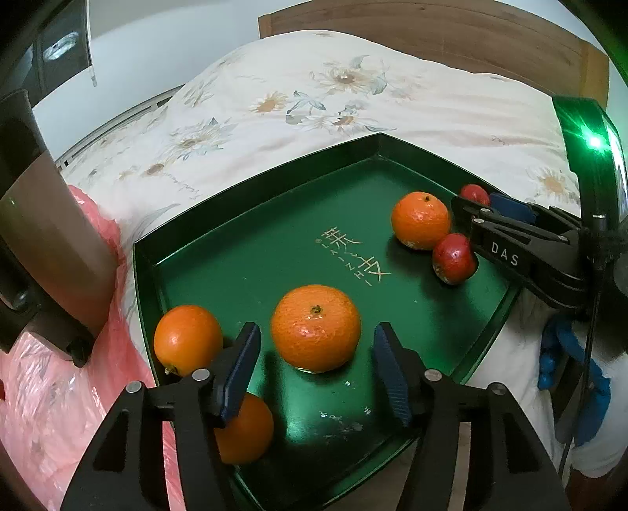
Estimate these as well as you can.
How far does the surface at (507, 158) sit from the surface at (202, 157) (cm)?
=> ~45.9cm
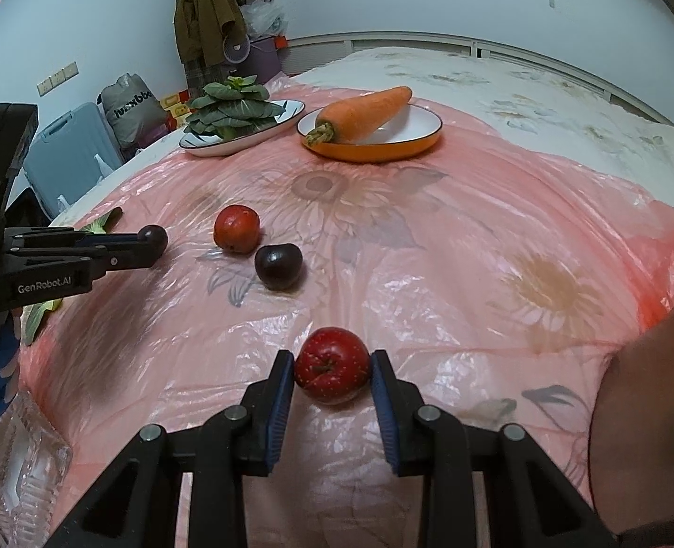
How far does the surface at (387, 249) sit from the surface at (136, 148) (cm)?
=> ~155.6cm
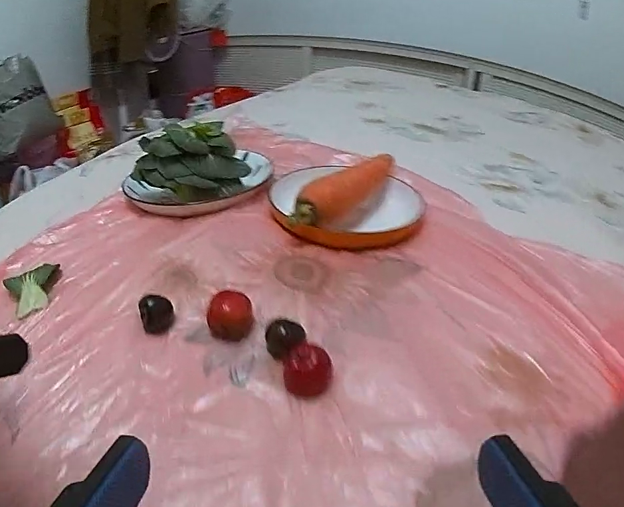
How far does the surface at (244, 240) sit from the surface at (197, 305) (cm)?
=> ~9.7cm
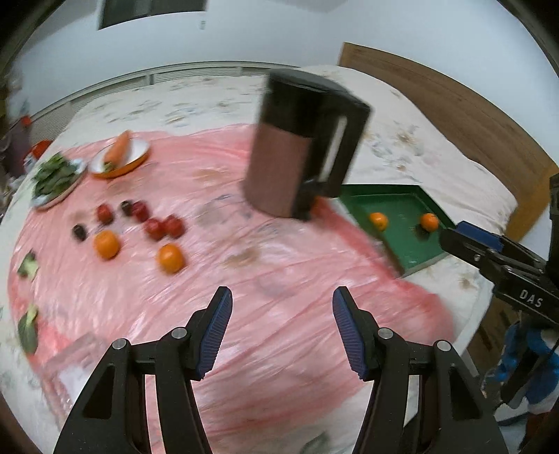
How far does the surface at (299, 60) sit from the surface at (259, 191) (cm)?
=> ~208.2cm
